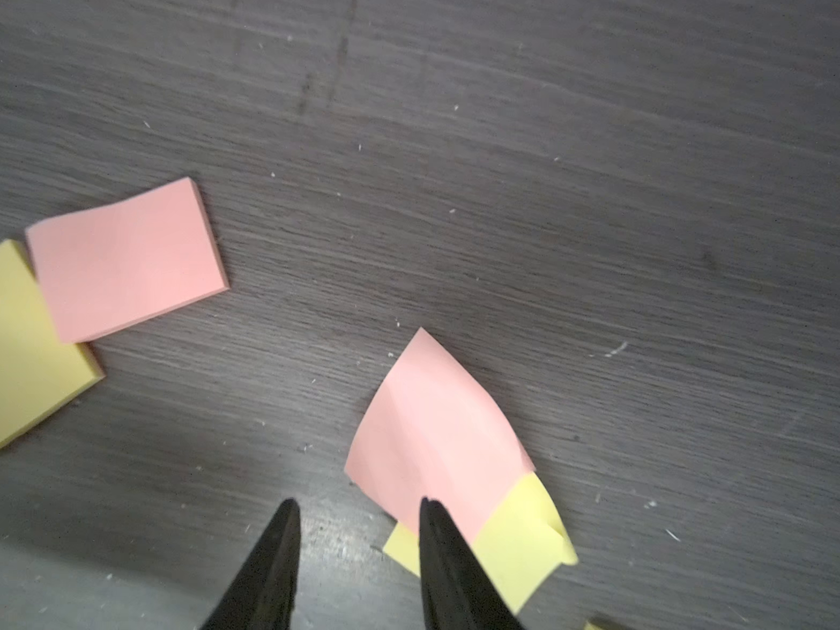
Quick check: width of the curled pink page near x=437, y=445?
76 millimeters
